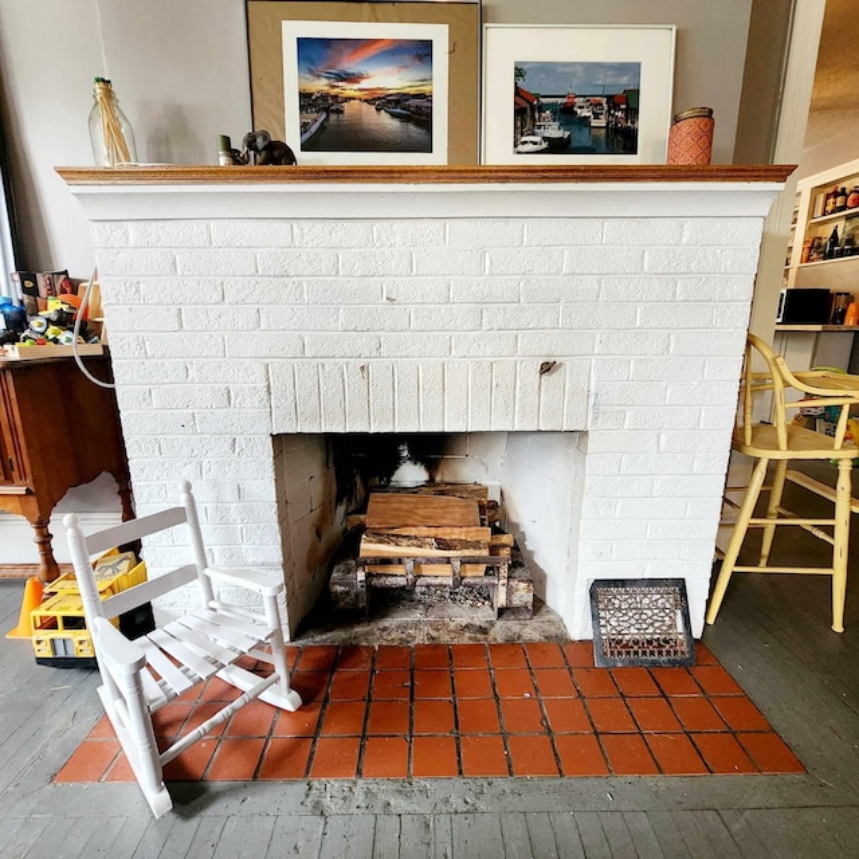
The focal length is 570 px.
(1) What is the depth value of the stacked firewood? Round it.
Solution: about 5 ft
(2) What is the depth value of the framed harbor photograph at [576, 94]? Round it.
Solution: about 5 ft
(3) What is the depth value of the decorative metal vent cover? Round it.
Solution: about 5 ft
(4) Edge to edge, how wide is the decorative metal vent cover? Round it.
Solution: about 1 ft
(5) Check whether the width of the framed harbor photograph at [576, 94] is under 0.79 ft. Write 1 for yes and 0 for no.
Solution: 0
